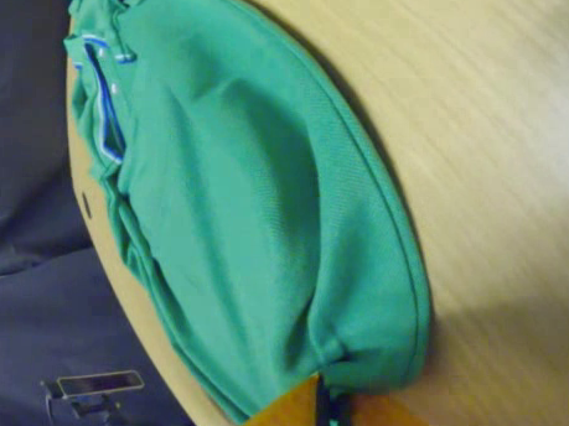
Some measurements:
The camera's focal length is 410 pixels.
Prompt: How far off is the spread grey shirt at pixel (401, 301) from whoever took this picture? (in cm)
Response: not found

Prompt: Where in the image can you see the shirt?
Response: (231, 219)

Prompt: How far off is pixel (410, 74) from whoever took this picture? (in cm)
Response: 8.8 centimeters

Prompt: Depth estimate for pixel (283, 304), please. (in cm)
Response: 13.2 centimeters

